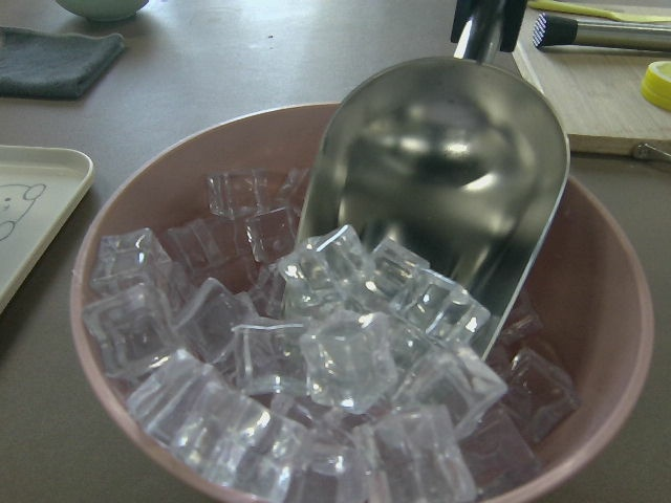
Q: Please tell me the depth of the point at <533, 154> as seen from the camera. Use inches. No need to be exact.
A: 8
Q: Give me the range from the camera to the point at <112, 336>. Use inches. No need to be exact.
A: 6
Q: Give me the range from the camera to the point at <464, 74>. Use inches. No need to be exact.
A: 8
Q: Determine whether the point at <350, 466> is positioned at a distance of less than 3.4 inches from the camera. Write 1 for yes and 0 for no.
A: 0
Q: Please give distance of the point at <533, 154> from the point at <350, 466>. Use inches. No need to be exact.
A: 6
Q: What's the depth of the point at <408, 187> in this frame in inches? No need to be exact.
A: 8
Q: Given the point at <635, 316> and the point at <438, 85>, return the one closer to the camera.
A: point at <635, 316>
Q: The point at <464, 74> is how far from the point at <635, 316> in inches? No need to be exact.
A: 5
